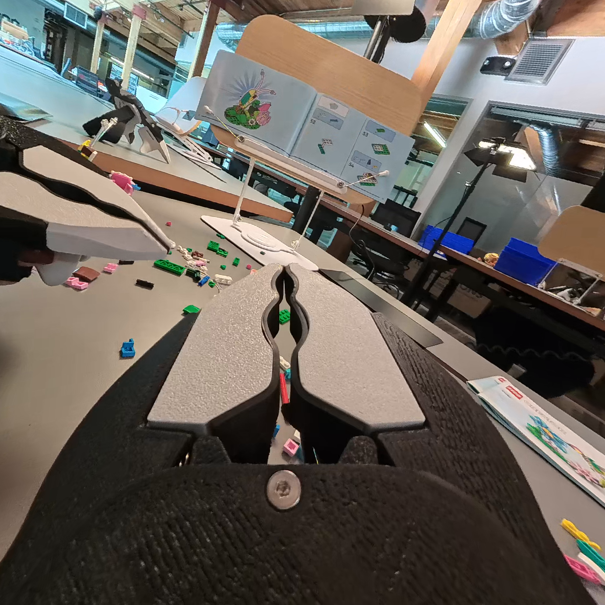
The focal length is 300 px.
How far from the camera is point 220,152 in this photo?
399.0 cm

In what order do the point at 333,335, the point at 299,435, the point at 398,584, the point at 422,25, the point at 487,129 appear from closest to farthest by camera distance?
the point at 398,584 → the point at 333,335 → the point at 299,435 → the point at 422,25 → the point at 487,129

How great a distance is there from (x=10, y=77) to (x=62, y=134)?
2.597 feet

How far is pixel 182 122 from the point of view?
948 millimetres

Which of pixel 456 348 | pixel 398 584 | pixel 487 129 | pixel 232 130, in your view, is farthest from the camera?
pixel 487 129

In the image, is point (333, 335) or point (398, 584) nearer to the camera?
point (398, 584)

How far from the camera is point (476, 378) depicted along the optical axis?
457mm

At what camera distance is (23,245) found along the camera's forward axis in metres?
0.133

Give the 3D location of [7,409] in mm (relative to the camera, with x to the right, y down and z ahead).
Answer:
(-147, 52, 143)

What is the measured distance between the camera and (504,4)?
2300 millimetres

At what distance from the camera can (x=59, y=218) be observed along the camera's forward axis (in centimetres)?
13.3

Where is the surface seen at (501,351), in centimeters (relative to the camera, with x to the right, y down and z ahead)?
(94.4, 22.4, 149.8)

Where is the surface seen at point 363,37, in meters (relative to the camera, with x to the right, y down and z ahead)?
(0.791, -3.509, 3.729)

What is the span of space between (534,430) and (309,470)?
432mm

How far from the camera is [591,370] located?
53.20 inches

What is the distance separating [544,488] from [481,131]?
4348 millimetres

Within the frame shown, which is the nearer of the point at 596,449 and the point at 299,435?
the point at 299,435

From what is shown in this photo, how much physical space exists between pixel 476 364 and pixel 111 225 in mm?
554

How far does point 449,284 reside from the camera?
1910 mm

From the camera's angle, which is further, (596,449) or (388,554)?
(596,449)

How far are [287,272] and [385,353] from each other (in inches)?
1.99

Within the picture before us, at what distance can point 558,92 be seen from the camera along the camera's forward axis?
2.979 metres

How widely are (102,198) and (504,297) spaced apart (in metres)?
1.696
